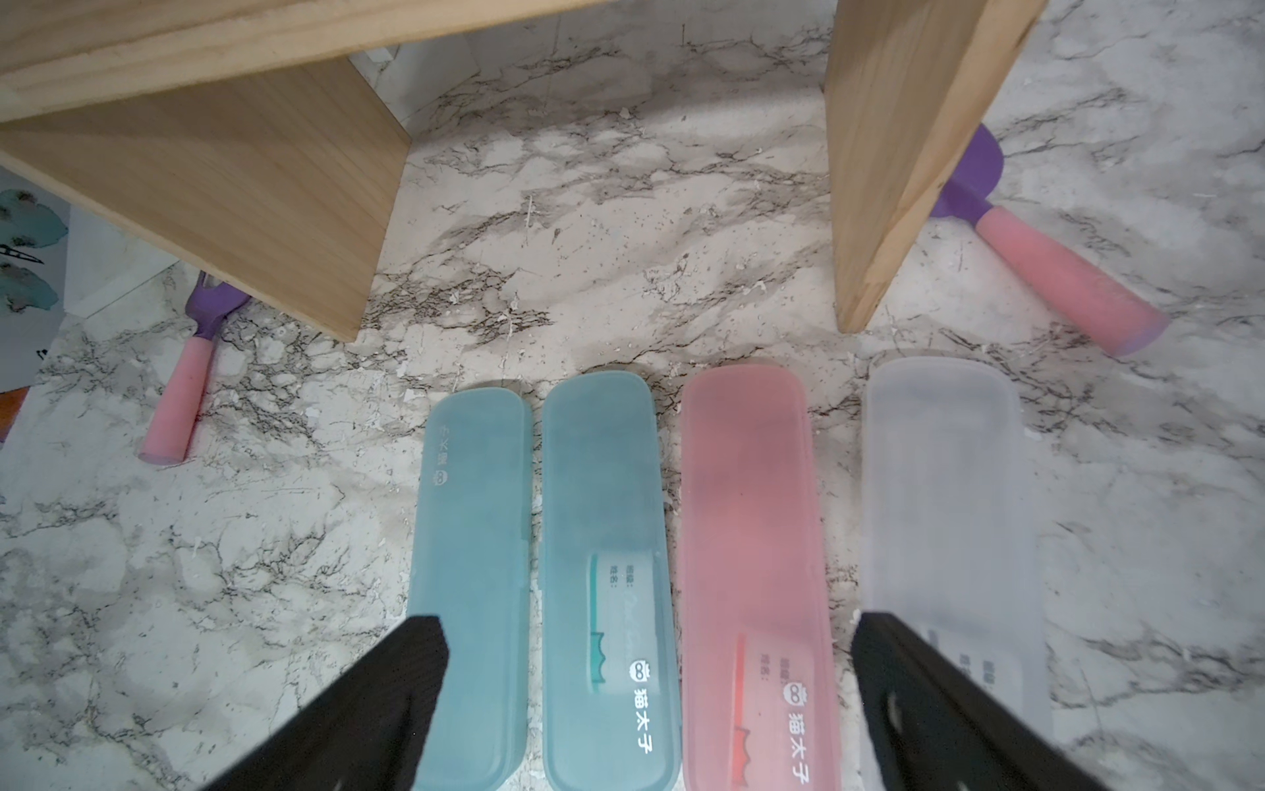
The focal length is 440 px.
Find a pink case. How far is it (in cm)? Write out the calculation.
Location: (758, 679)
Edge pixels: (680, 580), (825, 576)
Size in the image = sqrt((825 - 680)**2 + (580 - 576)**2) = 145 px
Actual size ~ 7.8 cm
Depth = focal length * actual size / size in the image = 440 * 7.8 / 145 = 23.7 cm
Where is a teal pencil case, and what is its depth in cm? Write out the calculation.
Location: (472, 536)
Edge pixels: (410, 588), (527, 590)
Size in the image = sqrt((527 - 410)**2 + (590 - 588)**2) = 117 px
Actual size ~ 7.7 cm
Depth = focal length * actual size / size in the image = 440 * 7.7 / 117 = 29.0 cm
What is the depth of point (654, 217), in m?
0.34
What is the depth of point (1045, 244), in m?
0.25
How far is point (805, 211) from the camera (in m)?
0.31
